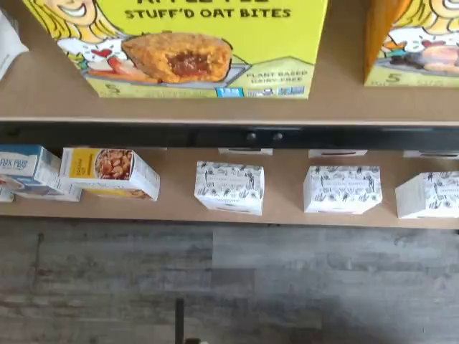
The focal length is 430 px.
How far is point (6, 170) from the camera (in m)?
0.81
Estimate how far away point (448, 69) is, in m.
0.28
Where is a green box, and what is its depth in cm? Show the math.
Location: (194, 50)
Endpoints: (62, 49), (317, 49)
Span in pixels = 317 − 62 = 255 px
Real span ≈ 15.2 cm
Distance = focal length × real span / span in pixels = 430 × 15.2 / 255 = 25.6 cm
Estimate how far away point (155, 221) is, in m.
1.04
